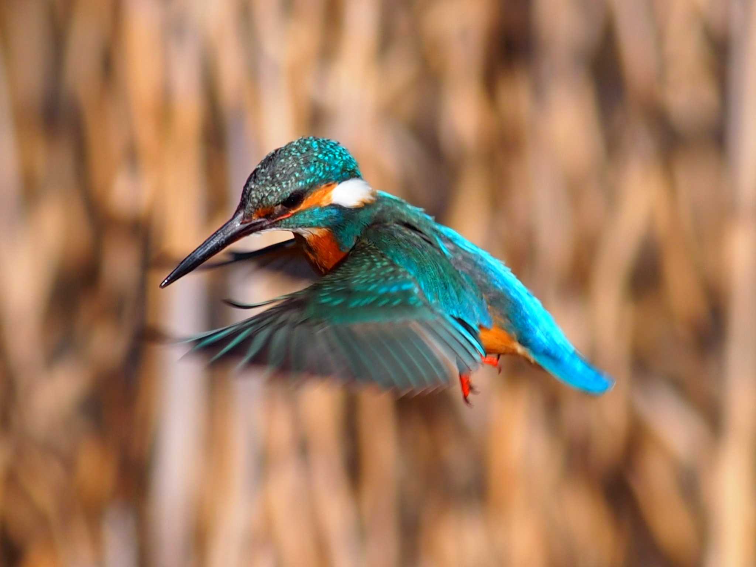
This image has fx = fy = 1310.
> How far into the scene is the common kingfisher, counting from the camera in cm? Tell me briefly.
The depth of the common kingfisher is 40.4 centimeters.
